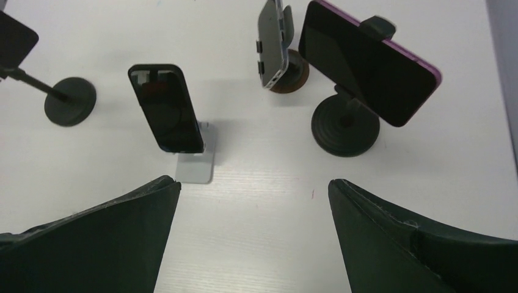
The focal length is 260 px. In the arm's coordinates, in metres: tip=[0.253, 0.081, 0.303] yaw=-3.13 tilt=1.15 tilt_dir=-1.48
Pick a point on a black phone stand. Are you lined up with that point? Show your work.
Black phone stand: at (344, 121)
Spot straight below the gripper: (286, 204)
Gap right in the image ≈ 0.101 m
Gap up in the image ≈ 0.133 m
Image right, in the arm's axes = (cos(yaw), sin(yaw)) = (cos(-3.13), sin(-3.13)) = (-1.000, -0.012)
Image up, in the arm's axes = (-sin(yaw), cos(yaw)) = (0.012, -1.000)
Move = gap right × image right + gap up × image up = 0.101 × (-1.000, -0.012) + 0.133 × (0.012, -1.000) = (-0.099, -0.134) m
Goal = tip + move = (0.253, 0.081) + (-0.099, -0.134) = (0.154, -0.053) m
Distance to move = √((-0.099)² + (-0.134)²) = 0.167 m
Lined up (within 0.02 m)? 0.167 ≥ 0.02, so no
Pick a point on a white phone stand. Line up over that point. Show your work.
White phone stand: at (195, 167)
Spot straight below the gripper: (286, 204)
Gap right in the image ≈ -0.161 m
Gap up in the image ≈ 0.066 m
Image right, in the arm's axes = (cos(yaw), sin(yaw)) = (cos(-3.13), sin(-3.13)) = (-1.000, -0.012)
Image up, in the arm's axes = (-sin(yaw), cos(yaw)) = (0.012, -1.000)
Move = gap right × image right + gap up × image up = -0.161 × (-1.000, -0.012) + 0.066 × (0.012, -1.000) = (0.162, -0.064) m
Goal = tip + move = (0.253, 0.081) + (0.162, -0.064) = (0.415, 0.017) m
Distance to move = √(0.162² + (-0.064)²) = 0.174 m
Lined up before the move (within 0.02 m)? 0.174 ≥ 0.02, so no
